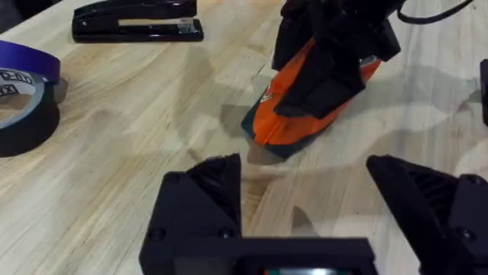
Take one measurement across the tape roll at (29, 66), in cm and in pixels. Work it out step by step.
Physical size ~ 10.4 cm
Opposite edges: (30, 48), (30, 150)
Size in pixels = 150 - 48 = 102 px
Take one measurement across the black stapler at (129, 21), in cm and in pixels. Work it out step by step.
Physical size ~ 17.8 cm
Opposite edges: (72, 21), (199, 21)
Size in pixels = 199 - 72 = 127 px
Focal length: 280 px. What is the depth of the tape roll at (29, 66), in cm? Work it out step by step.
Distance = focal length * physical size / size in pixels = 280 * 10.4 / 102 = 28.5 cm
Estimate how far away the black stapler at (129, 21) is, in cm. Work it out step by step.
Distance = focal length * physical size / size in pixels = 280 * 17.8 / 127 = 39.2 cm
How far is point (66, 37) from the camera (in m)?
0.390
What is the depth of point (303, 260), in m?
0.082
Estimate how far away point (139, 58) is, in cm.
39.8
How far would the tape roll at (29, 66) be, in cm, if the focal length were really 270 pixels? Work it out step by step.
Distance = focal length * physical size / size in pixels = 270 * 10.4 / 102 = 27.5 cm
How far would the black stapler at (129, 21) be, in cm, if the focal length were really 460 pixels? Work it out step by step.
Distance = focal length * physical size / size in pixels = 460 * 17.8 / 127 = 64.5 cm
